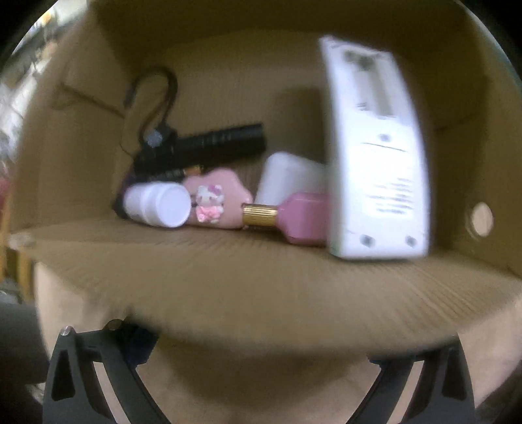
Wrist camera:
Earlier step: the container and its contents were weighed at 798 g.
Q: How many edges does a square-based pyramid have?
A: Eight edges
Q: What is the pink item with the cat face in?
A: It is in a tan, open container.
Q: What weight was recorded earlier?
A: 798 g
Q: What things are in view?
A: A tan container holding a long white item, a black item with a cord, a pink item with a cat face, a pink item with a gold band and other small white items, plus black gripper fingers.
Q: camera to the thing seen at [160, 203] distance pls
[inches] Round it.
A: 4 in from the camera.
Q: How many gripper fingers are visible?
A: Two black gripper fingers are visible.
